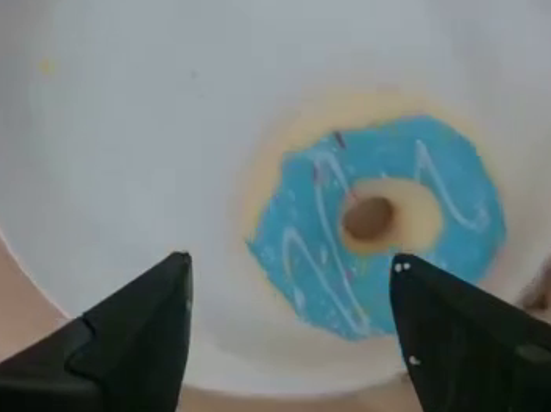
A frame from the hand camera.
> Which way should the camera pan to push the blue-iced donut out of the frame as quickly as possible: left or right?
left
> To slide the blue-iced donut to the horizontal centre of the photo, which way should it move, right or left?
left
